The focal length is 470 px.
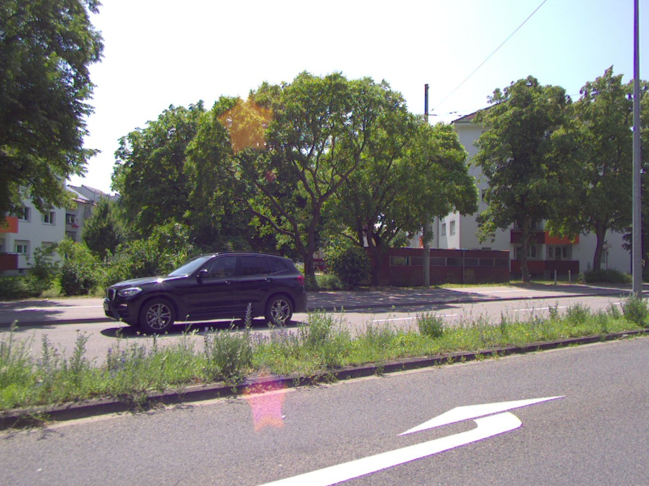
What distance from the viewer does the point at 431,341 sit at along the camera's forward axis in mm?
7306

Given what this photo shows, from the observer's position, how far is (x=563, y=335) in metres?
8.88

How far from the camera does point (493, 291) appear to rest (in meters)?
22.3

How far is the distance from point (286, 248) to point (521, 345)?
27.4 m

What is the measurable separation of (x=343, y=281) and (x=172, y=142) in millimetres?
15489

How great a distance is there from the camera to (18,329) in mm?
8956

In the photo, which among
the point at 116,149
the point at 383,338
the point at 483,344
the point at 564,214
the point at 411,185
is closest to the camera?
the point at 383,338

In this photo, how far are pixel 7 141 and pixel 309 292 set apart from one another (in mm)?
12368

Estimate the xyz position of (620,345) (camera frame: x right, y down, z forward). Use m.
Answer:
(4.97, 1.68, 8.53)

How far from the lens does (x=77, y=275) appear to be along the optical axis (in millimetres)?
16287

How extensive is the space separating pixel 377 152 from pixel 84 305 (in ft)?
43.5

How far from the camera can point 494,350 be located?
24.5 ft

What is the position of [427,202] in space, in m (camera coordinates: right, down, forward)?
(5.03, -1.93, 23.94)

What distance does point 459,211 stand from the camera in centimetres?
4052

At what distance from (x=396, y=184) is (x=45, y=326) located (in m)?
16.6

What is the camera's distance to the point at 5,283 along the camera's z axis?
1414 centimetres

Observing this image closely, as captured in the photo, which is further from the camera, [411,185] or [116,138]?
[116,138]

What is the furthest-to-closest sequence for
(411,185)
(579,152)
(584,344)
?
(579,152)
(411,185)
(584,344)

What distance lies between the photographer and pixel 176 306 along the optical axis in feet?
31.8

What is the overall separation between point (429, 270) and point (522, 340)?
22115 millimetres

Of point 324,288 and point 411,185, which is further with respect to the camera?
point 411,185

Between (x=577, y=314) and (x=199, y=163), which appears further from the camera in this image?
(x=199, y=163)

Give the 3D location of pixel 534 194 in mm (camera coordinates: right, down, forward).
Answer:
(11998, -2671, 28733)
